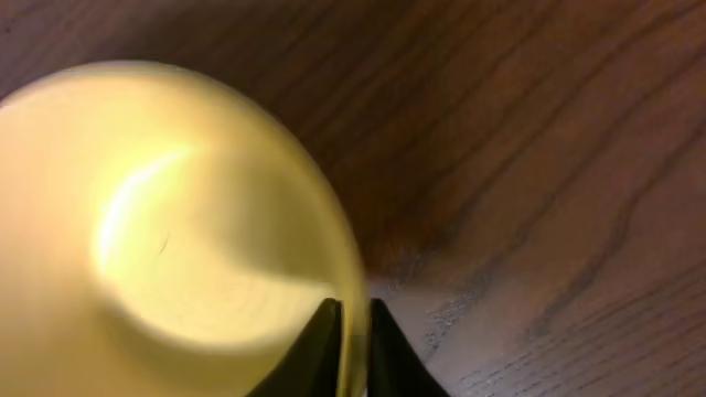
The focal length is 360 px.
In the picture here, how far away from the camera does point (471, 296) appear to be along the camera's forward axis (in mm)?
119

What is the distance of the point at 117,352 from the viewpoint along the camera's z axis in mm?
126

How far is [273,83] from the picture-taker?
0.12m

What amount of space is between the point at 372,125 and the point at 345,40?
3.0 cm

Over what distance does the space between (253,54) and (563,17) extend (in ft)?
0.33

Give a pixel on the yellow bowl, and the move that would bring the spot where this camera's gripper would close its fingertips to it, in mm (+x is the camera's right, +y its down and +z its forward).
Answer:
(167,221), offset (-65, -26, 33)

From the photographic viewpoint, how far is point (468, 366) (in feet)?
0.40

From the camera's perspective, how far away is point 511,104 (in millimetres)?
114

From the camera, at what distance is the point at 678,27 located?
106 mm

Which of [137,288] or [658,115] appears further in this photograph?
[137,288]

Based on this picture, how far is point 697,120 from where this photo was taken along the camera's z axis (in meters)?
0.11

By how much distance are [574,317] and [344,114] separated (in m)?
0.10

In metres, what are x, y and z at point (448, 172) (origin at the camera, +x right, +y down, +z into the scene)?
(0.032, -0.008, 0.118)

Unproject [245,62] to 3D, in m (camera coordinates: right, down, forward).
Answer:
(-0.037, -0.047, 0.125)

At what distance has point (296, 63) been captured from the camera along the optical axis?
0.12 meters

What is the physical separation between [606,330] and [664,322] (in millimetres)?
17
